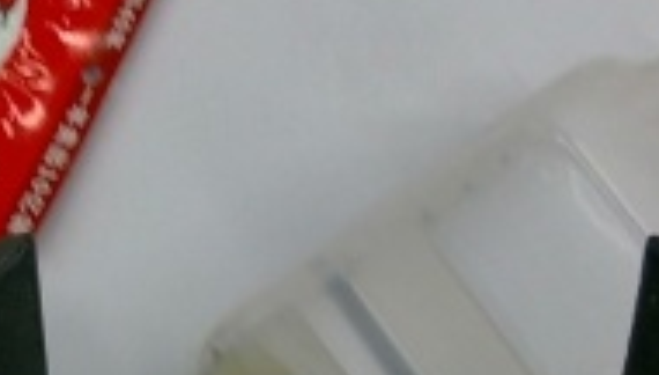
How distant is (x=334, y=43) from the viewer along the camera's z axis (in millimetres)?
332

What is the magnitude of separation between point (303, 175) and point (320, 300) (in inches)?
2.02

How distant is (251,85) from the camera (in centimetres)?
31.2

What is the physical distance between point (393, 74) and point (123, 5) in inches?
4.66

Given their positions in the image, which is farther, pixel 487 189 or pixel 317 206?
pixel 487 189

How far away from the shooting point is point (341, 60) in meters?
0.330

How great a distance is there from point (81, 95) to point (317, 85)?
0.098 metres

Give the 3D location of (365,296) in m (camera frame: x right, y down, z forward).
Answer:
(0.014, 0.043, 0.293)

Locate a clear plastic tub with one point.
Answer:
(608, 241)

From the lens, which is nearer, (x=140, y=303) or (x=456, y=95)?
(x=140, y=303)

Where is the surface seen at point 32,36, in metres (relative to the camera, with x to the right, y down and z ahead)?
(-0.114, -0.058, 0.284)

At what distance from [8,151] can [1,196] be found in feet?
0.060

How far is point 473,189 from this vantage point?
328 millimetres

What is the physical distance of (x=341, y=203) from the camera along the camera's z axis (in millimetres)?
305

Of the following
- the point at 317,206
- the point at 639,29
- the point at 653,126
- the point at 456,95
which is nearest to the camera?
the point at 317,206

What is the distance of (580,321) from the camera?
0.323m

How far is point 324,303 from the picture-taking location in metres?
0.287

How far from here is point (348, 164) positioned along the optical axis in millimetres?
312
